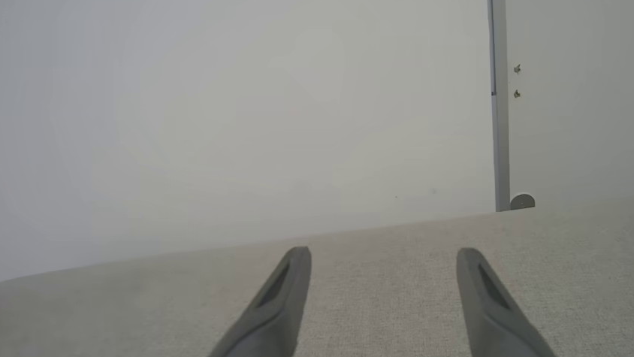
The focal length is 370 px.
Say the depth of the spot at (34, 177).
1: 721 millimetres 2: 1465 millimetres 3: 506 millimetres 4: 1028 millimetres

1

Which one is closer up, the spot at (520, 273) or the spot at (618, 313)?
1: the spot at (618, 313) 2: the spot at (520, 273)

1

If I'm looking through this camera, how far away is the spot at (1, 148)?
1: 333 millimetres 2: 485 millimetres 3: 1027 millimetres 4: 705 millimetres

4

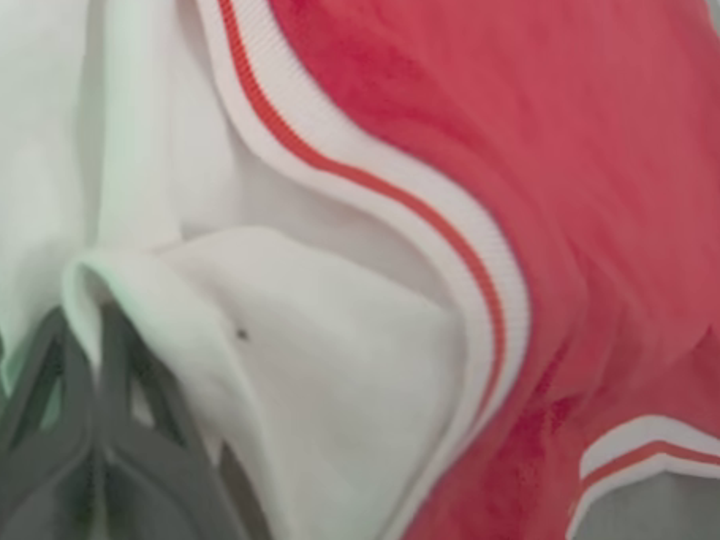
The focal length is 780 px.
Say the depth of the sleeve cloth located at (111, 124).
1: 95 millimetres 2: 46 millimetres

1

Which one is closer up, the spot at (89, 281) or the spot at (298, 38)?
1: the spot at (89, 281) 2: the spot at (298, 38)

1

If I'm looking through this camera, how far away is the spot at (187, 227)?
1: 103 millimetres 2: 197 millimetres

1

